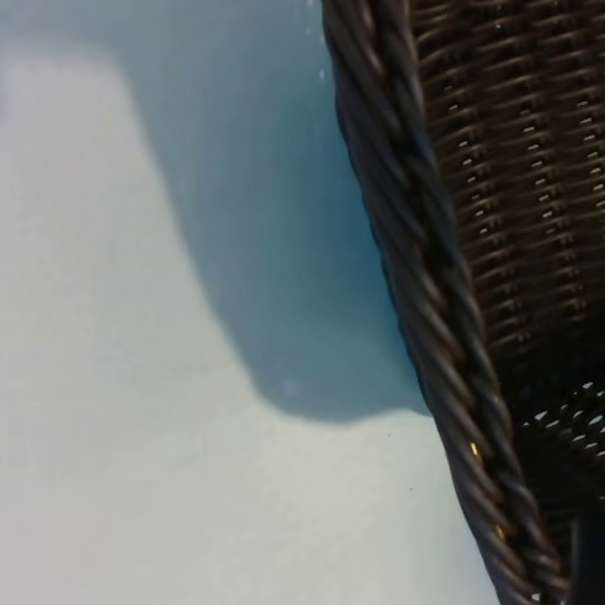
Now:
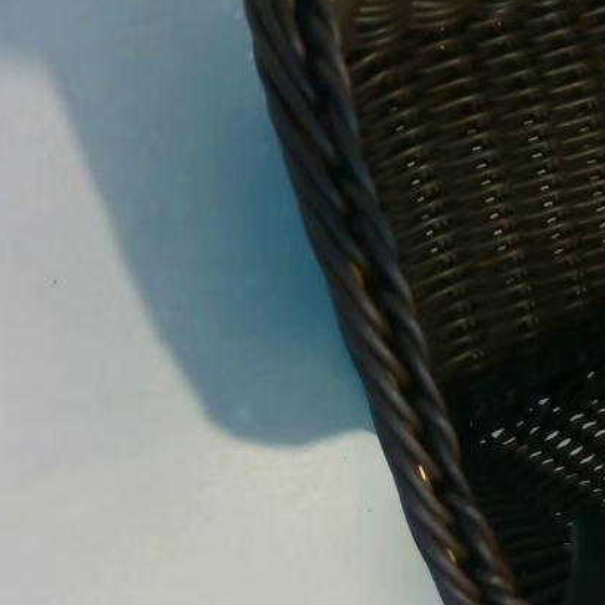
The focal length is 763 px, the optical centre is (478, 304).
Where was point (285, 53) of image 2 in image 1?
[355, 26]
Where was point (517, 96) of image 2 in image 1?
[571, 77]
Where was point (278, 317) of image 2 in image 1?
[328, 293]
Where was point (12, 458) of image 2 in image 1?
[71, 422]
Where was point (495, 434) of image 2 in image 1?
[538, 417]
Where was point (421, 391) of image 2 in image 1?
[476, 368]
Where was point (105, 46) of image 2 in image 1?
[170, 19]
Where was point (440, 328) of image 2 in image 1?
[487, 309]
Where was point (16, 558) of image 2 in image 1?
[73, 520]
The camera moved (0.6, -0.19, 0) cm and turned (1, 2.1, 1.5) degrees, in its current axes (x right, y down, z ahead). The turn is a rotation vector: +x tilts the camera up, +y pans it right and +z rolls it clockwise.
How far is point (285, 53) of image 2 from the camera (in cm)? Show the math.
In image 1: (355, 26)
Lens distortion: small
Corrected for the turn = (355, 26) rotated by (-1, -2.1, -1.5) degrees = (320, 43)
Shift in x = 320 - 285 = 35 px
Pixels from centre = 320 - 478 = -158 px
Depth = (focal length * move right - pixels from centre * move ahead) / shift = (763 * 0.6 - (-158) * 0) / 35 = (457.8 - 0) / 35 = 457.8 / 35 = 13.1 cm
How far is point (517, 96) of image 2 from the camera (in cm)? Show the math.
In image 1: (571, 77)
Lens distortion: small
Corrected for the turn = (571, 77) rotated by (-1, -2.1, -1.5) degrees = (537, 90)
Shift in x = 537 - 517 = 20 px
Pixels from centre = 537 - 478 = 59 px
Depth = (focal length * move right - pixels from centre * move ahead) / shift = (763 * 0.6 - 59 * 0) / 20 = (457.8 - 0) / 20 = 457.8 / 20 = 22.9 cm
